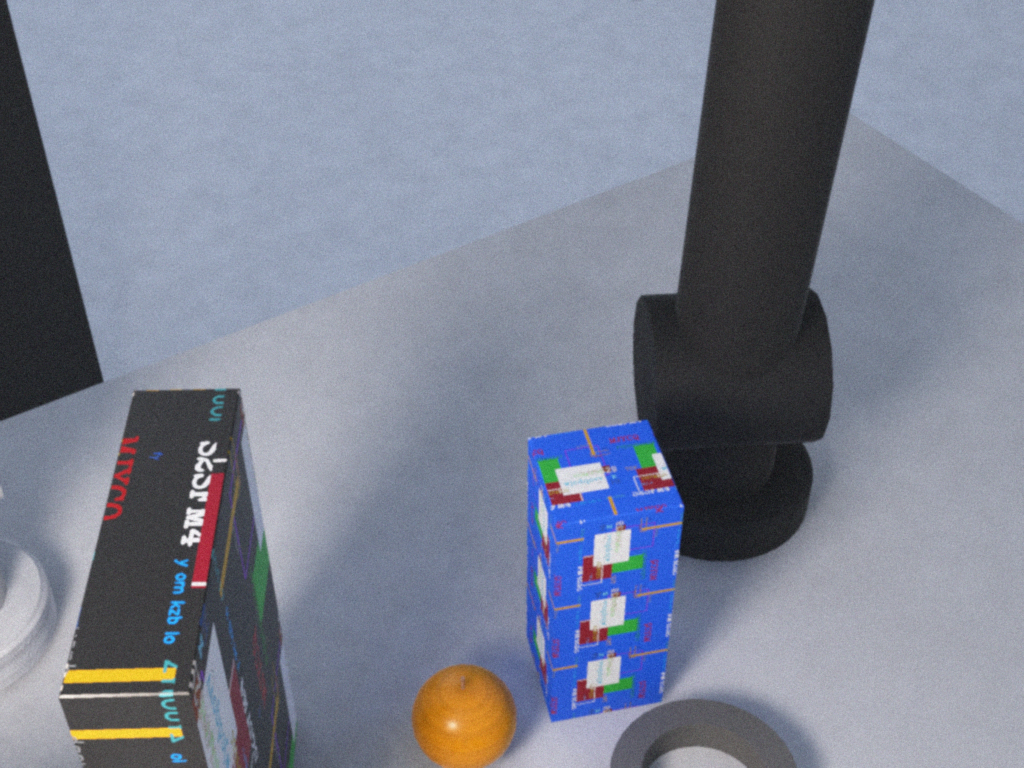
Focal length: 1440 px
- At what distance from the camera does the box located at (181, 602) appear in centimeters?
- approx. 61.9 cm
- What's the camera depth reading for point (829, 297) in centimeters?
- approx. 123.7 cm
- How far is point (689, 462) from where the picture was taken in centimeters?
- approx. 99.7 cm
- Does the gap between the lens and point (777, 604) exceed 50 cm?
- yes
